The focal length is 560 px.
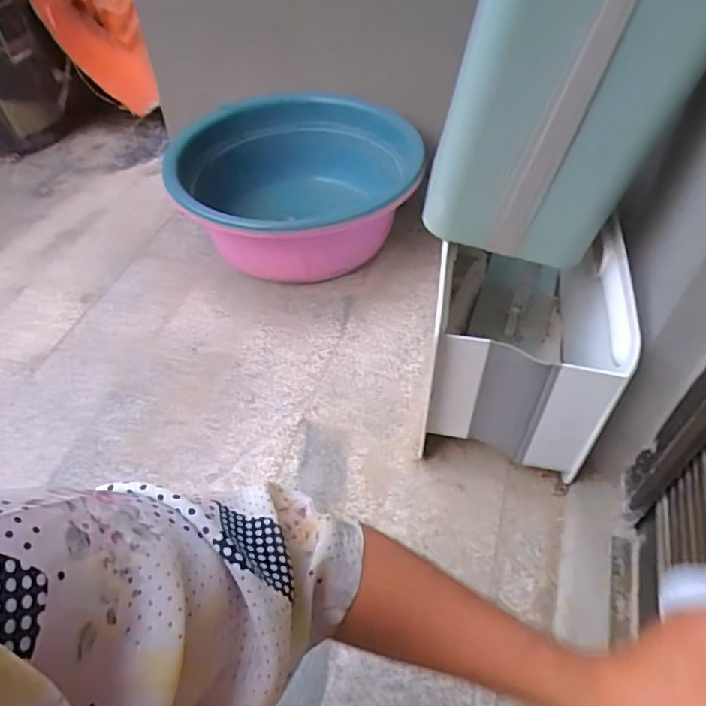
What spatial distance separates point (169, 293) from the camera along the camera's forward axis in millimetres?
1022

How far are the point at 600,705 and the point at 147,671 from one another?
252 millimetres

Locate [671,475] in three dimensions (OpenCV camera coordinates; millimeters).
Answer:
(345, 132, 605)

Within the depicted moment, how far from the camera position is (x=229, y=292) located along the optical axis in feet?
3.347

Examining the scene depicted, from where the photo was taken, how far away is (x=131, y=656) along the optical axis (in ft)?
0.714

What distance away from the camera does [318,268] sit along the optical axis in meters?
0.969

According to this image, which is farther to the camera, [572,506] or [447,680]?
[572,506]

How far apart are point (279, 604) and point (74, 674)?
0.102 meters

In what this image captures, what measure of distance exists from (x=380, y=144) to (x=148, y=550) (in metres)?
1.041

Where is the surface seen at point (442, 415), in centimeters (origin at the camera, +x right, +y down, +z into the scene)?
(11.5, 8.1, 72.2)

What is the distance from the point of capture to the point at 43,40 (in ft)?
5.244

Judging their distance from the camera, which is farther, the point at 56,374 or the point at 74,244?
the point at 74,244

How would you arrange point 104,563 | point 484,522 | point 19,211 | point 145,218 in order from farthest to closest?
point 19,211 > point 145,218 > point 484,522 > point 104,563

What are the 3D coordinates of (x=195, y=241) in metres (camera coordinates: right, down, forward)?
(-0.317, -0.224, 1.121)

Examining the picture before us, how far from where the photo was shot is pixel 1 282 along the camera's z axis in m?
1.092

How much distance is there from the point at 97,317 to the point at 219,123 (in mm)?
460

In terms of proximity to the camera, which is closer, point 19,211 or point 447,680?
point 447,680

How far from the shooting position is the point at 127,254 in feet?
3.606

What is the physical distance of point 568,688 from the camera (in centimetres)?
32.2

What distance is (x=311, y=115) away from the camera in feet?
3.742

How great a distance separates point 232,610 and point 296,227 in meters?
0.667

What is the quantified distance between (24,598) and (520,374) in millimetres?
526

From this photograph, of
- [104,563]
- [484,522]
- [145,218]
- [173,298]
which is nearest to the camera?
[104,563]
